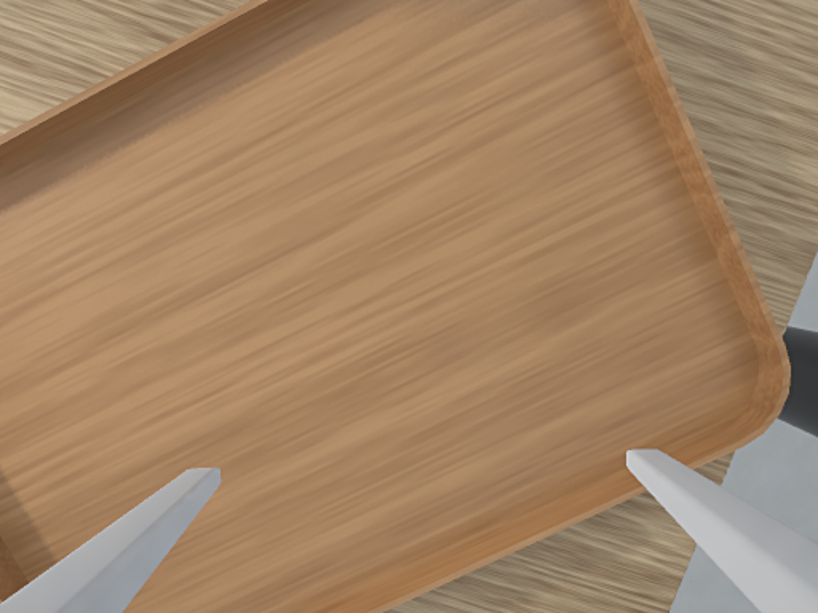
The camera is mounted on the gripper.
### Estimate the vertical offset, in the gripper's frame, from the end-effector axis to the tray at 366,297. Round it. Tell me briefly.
Target offset 0.03m up.

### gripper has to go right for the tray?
no

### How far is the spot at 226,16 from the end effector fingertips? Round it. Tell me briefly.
0.15m, roughly.

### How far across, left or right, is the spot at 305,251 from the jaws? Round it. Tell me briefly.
About 0.04m to the left.

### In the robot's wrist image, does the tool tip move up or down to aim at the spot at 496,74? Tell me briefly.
Up.

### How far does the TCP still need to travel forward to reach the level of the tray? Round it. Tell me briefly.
About 0.08m along the axis.

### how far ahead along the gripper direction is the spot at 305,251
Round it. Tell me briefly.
0.08m more.

